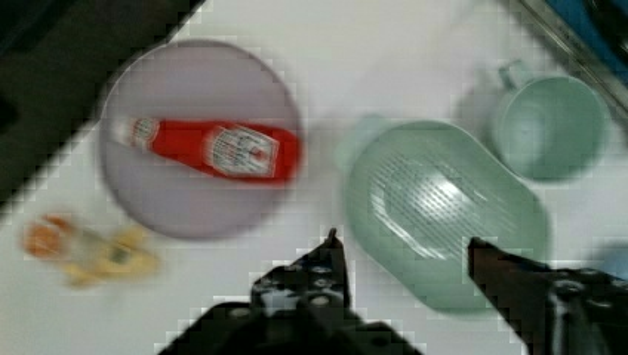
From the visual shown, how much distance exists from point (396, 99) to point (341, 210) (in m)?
0.158

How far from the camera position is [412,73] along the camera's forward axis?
1.912 ft

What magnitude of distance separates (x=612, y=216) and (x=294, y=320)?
62.2 centimetres

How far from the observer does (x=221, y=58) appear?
564 mm

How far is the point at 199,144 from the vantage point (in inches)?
20.02

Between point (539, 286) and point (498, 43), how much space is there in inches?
20.65

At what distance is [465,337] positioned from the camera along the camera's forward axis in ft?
1.921

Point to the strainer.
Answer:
(443,206)

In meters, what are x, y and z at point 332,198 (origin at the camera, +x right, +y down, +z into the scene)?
(0.015, 0.033, 0.578)

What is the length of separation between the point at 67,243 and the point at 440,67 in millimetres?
517

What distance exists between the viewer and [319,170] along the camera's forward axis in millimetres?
579

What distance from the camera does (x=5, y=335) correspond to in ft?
1.857

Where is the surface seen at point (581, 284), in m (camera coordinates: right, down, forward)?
(0.070, 0.030, 0.124)

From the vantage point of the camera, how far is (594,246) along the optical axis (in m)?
0.593

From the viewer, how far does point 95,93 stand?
4.823 ft
